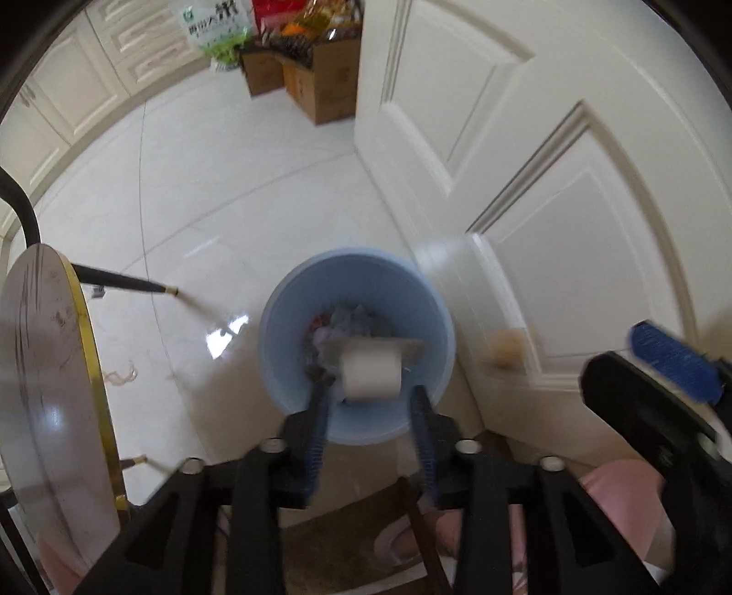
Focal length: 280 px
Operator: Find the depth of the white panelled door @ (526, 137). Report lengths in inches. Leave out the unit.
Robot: 8.6
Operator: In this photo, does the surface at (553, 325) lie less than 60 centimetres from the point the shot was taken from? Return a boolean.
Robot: true
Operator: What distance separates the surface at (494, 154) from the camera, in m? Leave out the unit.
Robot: 0.276
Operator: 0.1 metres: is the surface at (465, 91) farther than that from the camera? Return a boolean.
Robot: true
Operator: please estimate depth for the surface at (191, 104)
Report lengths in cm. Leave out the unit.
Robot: 74.7
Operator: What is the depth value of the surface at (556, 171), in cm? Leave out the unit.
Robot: 21.1
